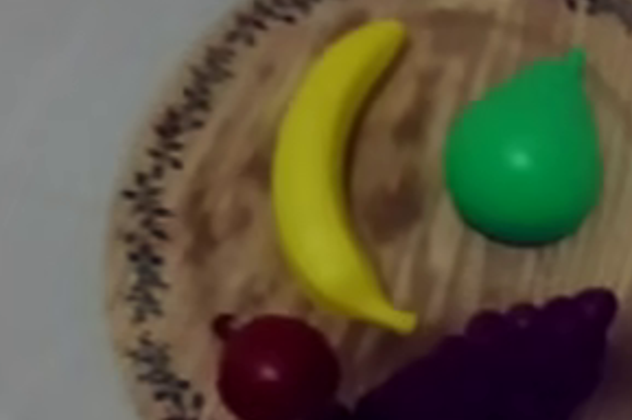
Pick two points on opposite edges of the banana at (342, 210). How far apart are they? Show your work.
True span ≈ 12.4 cm
Opposite edges: (336, 39), (346, 315)
Span in pixels = √((346 − 336)² + (315 − 39)²) = 276 px
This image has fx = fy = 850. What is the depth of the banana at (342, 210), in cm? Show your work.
Depth = focal length × true span ÷ span in pixels = 850 × 12.4 ÷ 276 = 38.2 cm
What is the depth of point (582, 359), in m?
0.304
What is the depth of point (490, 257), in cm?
36.4
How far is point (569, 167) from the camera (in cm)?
32.6
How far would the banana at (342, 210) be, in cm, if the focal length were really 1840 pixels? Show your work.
Depth = focal length × true span ÷ span in pixels = 1840 × 12.4 ÷ 276 = 82.7 cm
